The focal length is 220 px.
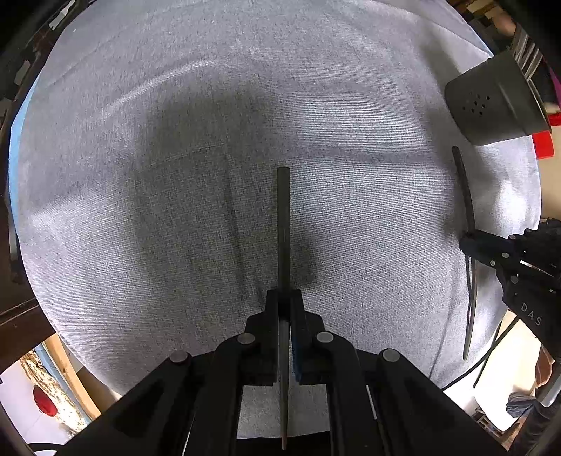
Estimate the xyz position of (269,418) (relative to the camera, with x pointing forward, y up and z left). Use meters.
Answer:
(0.135, -0.149, 0.009)

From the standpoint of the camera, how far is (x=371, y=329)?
130 mm

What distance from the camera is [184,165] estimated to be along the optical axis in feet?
0.362

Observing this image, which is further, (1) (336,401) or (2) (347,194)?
(2) (347,194)

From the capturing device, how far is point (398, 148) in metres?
0.117

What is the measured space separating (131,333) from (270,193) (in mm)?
138

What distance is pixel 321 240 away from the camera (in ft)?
0.390

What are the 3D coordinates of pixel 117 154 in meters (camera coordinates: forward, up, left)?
(0.105, 0.058, 0.109)

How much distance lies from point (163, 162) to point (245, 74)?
76 millimetres

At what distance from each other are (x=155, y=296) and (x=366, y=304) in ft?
0.444

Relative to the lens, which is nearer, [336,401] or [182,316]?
[336,401]

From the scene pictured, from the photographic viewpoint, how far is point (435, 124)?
118 mm

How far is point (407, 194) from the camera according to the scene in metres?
0.121

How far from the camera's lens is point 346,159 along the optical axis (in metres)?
0.116

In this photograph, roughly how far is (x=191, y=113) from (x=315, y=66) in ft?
0.286

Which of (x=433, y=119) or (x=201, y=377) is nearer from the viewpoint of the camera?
(x=201, y=377)

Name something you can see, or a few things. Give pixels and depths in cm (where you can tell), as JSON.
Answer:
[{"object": "holder", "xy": [491, 105]}, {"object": "grey cloth", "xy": [175, 158], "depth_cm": 10.9}, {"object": "plain chopstick", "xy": [283, 228], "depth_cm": 11.6}]

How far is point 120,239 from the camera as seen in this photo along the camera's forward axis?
11.1cm
